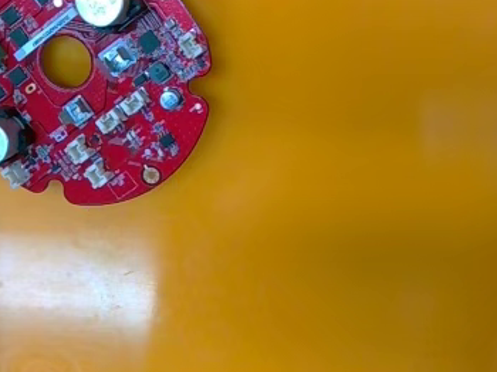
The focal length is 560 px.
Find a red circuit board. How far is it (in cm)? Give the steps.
Pixel: (145, 149)
Opposite edges: (21, 117), (183, 7)
Apparent span = sqrt((183 - 21)^2 + (117 - 7)^2) = 196 px
True span ≈ 7.1 cm
Distance = focal length * true span / apparent span = 560 * 7.1 / 196 = 20.3 cm
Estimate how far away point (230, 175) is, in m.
0.22
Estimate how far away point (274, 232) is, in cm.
23.4
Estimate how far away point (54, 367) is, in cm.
26.3
